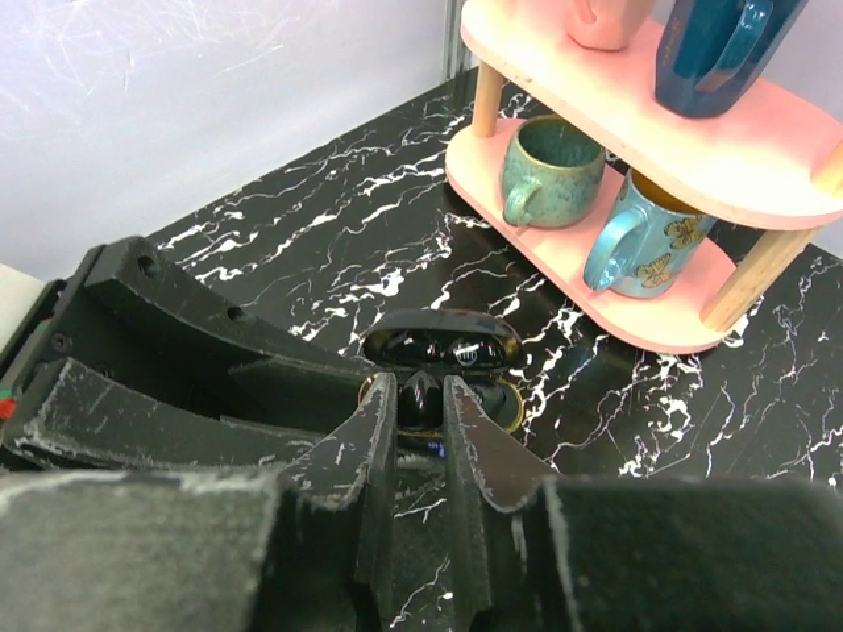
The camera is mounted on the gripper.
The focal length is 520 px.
the dark blue mug at column 718, row 45 lateral position vs fingertips: 201 mm to the right
the dark blue mug at column 718, row 45 distance to camera: 345 mm
the teal mug at column 551, row 174 lateral side relative to the gripper: Right
the teal mug at column 551, row 174 forward offset from the jaw tips along the gripper's axis: 343 mm
